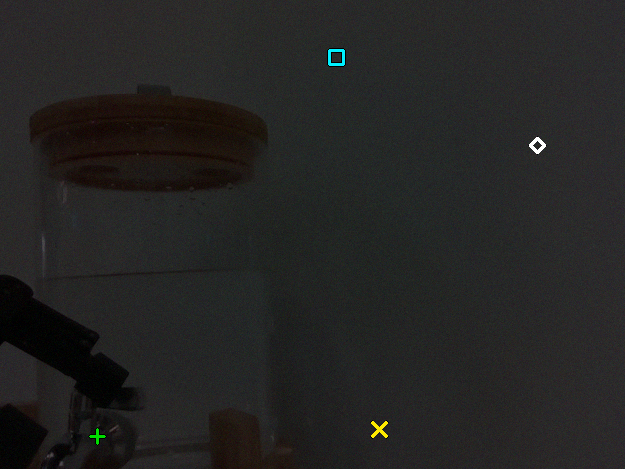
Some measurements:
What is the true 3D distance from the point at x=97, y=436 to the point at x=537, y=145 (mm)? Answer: 320 mm.
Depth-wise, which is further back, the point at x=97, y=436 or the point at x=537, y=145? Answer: The point at x=537, y=145.
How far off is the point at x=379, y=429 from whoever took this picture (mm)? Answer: 455 mm.
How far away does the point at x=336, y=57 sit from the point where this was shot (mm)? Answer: 481 mm.
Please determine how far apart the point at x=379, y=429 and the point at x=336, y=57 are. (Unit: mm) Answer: 296 mm.
